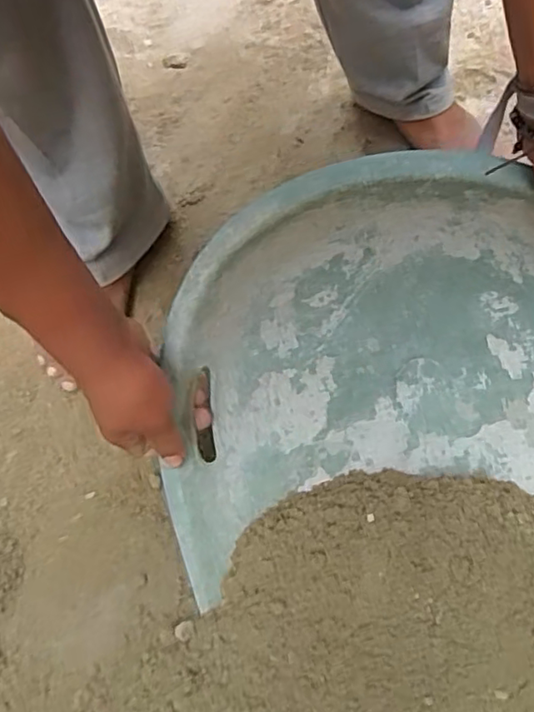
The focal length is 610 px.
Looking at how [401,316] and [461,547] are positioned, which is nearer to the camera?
[461,547]

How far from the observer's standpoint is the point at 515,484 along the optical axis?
0.53 m

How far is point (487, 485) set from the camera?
1.652ft

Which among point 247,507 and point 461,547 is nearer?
point 461,547

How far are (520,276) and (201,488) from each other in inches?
13.43

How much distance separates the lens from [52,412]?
66.4 centimetres

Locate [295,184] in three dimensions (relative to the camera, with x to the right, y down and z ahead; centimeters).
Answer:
(2.3, -13.4, 46.4)

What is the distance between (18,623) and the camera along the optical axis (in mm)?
546

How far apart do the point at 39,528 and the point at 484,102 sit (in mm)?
699

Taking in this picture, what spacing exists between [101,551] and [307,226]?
1.117 feet

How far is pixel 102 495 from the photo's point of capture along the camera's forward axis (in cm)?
60.2

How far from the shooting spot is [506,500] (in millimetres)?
492

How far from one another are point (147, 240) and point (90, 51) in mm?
205

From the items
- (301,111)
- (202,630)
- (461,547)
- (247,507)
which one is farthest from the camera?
(301,111)

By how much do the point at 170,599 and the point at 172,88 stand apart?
646mm

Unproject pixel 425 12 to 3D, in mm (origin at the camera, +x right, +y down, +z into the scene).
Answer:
(161, -350, 585)

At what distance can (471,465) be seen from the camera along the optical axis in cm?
53.9

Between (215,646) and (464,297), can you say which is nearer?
(215,646)

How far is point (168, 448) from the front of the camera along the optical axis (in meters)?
0.49

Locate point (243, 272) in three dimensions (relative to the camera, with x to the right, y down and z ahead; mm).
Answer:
(-18, -71, 510)

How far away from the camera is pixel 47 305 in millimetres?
382

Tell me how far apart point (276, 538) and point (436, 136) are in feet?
1.55

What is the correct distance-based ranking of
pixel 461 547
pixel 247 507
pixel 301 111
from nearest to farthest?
1. pixel 461 547
2. pixel 247 507
3. pixel 301 111
